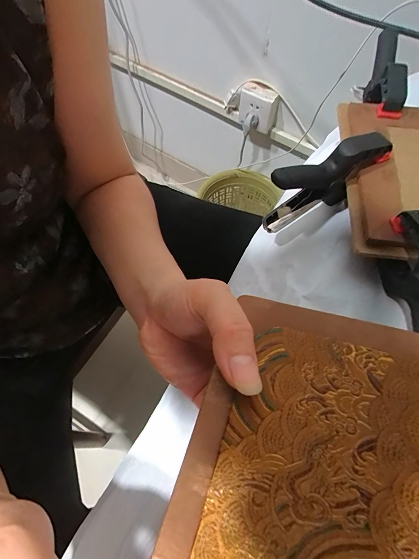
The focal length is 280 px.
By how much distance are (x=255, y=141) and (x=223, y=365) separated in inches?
32.79

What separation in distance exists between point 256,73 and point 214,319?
75.0 cm

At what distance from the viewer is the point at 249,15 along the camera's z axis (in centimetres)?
61.2

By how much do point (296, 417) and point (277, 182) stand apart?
0.157m

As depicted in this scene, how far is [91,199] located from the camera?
31.6 centimetres

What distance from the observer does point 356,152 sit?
0.212 meters

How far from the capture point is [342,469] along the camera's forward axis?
0.376ft

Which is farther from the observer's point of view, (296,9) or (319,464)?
(296,9)

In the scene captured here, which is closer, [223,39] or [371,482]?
[371,482]

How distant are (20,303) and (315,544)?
1.175 ft

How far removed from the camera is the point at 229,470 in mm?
122

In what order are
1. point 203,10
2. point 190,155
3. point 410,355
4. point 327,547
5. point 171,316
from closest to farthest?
point 327,547, point 410,355, point 171,316, point 203,10, point 190,155

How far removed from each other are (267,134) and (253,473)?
0.815 m

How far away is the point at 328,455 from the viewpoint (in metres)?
0.118

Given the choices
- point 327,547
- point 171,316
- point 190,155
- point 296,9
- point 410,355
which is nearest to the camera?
point 327,547

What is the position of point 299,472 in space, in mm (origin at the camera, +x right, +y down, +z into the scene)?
(37, 80, 117)

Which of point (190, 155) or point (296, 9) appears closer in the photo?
point (296, 9)

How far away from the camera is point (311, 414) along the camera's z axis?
12.6 cm

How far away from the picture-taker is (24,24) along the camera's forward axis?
0.165 metres

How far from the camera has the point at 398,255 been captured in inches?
8.19

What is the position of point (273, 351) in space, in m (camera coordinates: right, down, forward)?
(0.032, 0.036, 0.143)

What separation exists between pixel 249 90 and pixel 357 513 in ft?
2.646

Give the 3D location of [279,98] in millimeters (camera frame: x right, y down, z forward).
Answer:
(169, -440, 687)
